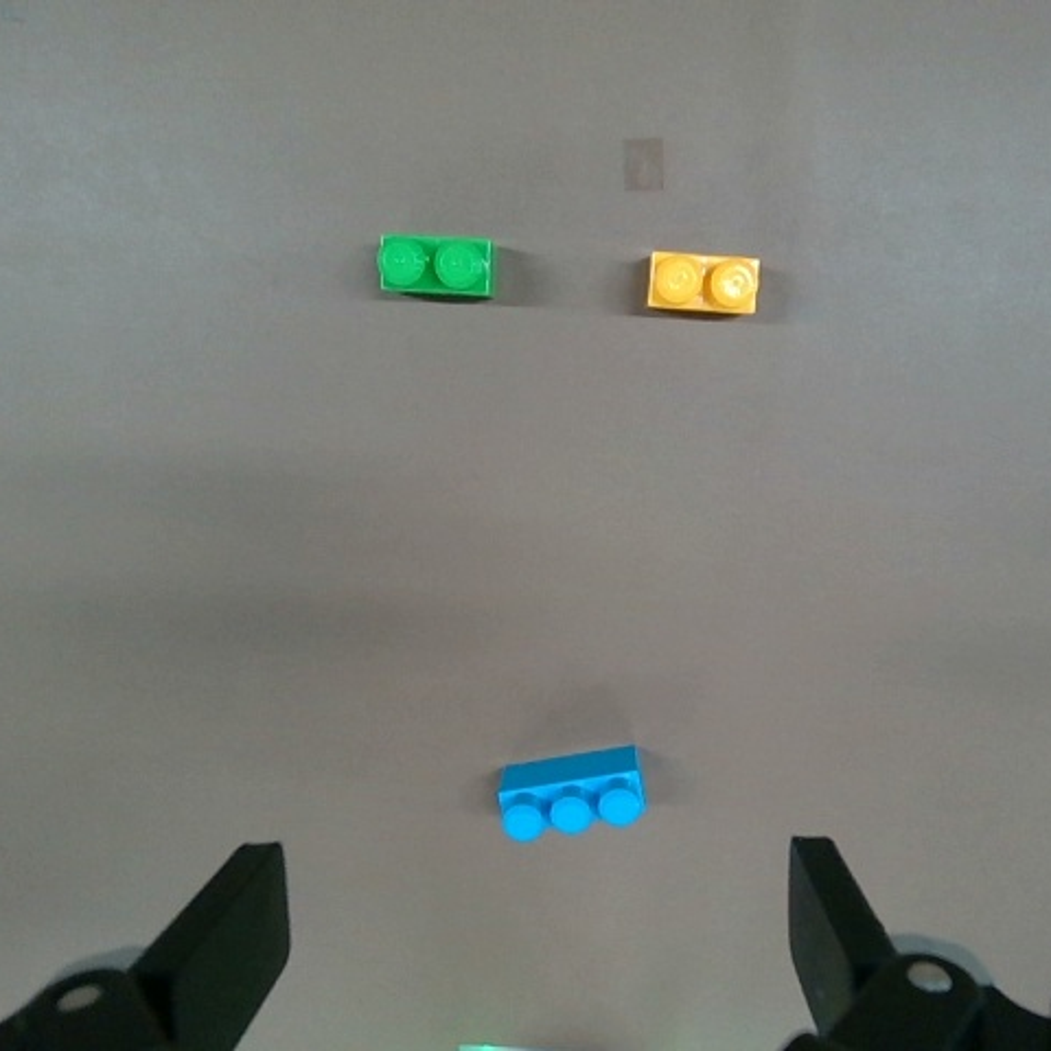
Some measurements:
- Figure out the length of the blue three-stud brick @ (x=570, y=791). (in millimeters) Leave out the unit.
= 98
- How far away from the viewer does the blue three-stud brick @ (x=570, y=791) sit? (in millimeters) Leave out the unit.
= 559
- What's the depth of the green two-stud brick @ (x=439, y=268) in this frame? (in millimeters) Leave out the unit.
= 471
